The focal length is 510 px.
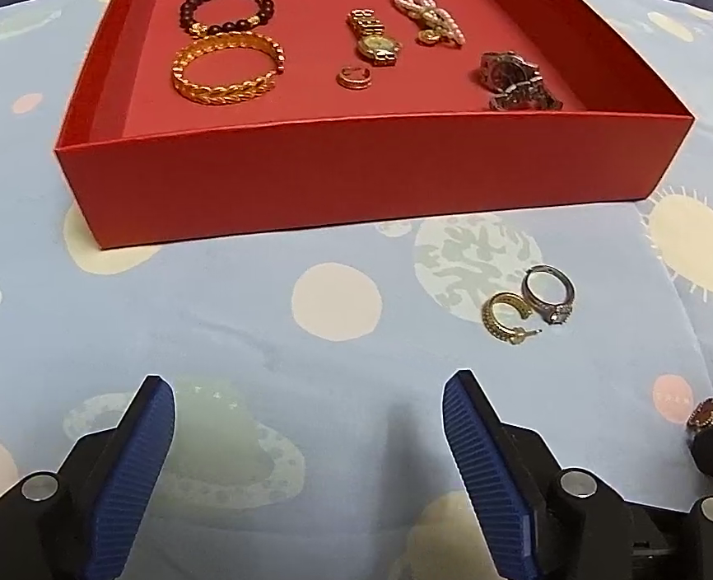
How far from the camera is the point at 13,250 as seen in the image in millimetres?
167

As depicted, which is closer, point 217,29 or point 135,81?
point 135,81

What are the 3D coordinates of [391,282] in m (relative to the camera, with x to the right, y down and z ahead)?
(0.012, -0.002, 0.174)

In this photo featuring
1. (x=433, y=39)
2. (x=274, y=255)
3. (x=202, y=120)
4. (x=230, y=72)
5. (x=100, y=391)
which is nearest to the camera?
(x=100, y=391)

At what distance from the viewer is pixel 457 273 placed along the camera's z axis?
0.583ft

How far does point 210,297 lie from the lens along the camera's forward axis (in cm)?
16.5

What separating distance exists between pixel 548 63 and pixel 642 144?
11.6 centimetres

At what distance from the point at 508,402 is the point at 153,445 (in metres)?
0.104

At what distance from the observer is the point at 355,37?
0.857 feet

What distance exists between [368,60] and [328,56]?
0.070 feet

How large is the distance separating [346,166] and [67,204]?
116 millimetres

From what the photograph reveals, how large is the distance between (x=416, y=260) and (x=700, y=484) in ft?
0.435

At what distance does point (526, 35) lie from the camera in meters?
0.279

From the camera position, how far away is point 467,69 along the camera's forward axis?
25.2 cm

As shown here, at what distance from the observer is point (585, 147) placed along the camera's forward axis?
0.563ft

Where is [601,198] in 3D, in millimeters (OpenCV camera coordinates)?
(107, -38, 202)

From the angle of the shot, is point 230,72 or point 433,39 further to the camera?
point 433,39

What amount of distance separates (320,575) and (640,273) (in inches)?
6.37

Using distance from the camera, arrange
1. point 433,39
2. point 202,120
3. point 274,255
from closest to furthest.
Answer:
point 274,255
point 202,120
point 433,39

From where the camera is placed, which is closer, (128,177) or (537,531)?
(537,531)

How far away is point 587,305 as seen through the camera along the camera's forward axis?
17.5 centimetres

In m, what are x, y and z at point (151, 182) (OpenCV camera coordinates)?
(-0.064, -0.033, 0.148)

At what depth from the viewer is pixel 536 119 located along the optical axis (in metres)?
0.156
